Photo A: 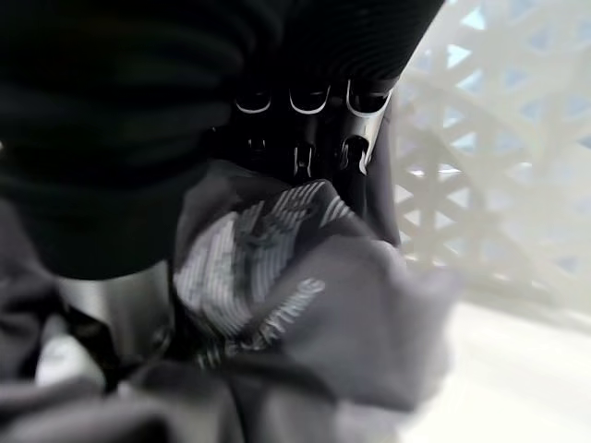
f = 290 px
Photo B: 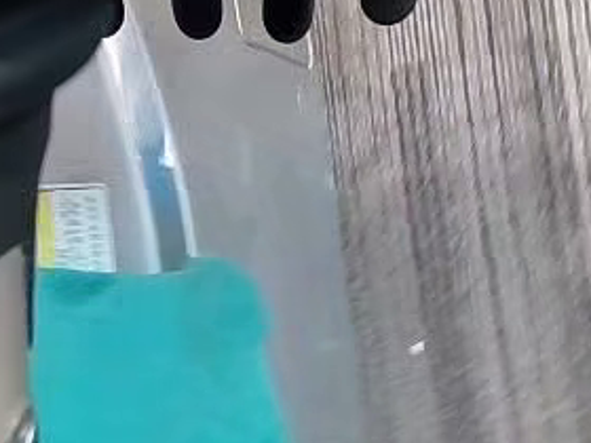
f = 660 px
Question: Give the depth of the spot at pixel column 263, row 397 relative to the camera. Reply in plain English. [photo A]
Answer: The depth is 6.6 cm.

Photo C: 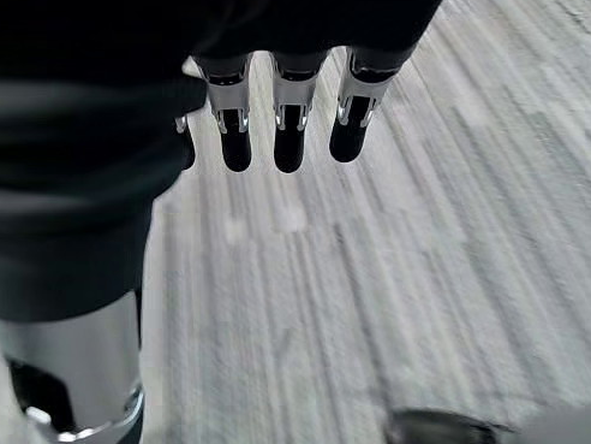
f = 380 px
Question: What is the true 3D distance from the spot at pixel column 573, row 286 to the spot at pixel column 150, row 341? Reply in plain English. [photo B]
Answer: roughly 26.6 cm

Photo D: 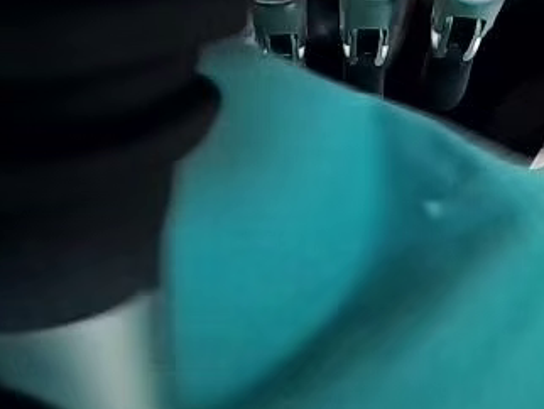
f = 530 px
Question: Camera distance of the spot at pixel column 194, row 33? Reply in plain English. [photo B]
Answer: Somewhere near 16.7 cm.

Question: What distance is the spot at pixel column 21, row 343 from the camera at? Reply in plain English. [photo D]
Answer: It's 7.6 cm away.

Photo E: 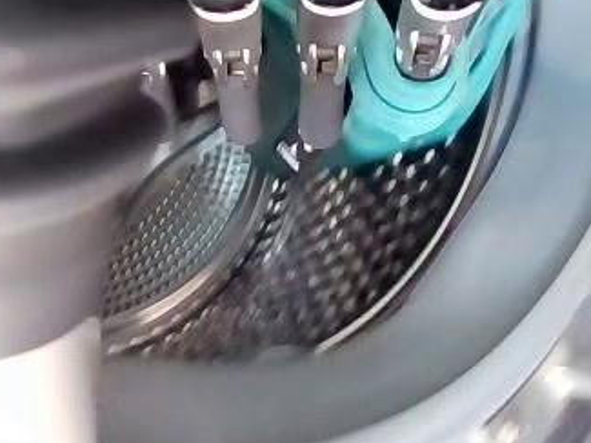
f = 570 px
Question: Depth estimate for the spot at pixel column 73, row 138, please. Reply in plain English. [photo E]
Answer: Approximately 5.5 cm.

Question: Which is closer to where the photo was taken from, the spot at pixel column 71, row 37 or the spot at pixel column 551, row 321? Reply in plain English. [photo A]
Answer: The spot at pixel column 71, row 37 is nearer the lens.

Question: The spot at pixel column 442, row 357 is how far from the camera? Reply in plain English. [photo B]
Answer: About 39.3 cm from the camera.

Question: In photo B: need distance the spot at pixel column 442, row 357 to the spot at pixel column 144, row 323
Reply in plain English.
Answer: They're about 26.5 cm apart.

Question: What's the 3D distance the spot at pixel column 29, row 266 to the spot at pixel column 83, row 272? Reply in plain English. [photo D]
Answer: roughly 0.6 cm

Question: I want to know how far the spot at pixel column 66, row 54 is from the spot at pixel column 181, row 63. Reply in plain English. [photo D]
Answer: About 1.4 cm, straight-line.

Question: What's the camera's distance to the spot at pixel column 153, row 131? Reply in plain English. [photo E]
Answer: Its depth is about 6.3 cm.

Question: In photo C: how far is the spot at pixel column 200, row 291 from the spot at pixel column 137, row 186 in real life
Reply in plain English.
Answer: 53.4 cm

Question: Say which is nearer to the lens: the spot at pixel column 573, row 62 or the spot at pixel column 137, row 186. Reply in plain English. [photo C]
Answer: Looks like the spot at pixel column 137, row 186.

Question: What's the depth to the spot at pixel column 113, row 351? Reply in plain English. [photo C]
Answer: It's roughly 12.0 cm from the lens.

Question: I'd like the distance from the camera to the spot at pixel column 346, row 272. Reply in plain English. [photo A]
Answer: 7.5 cm, roughly.

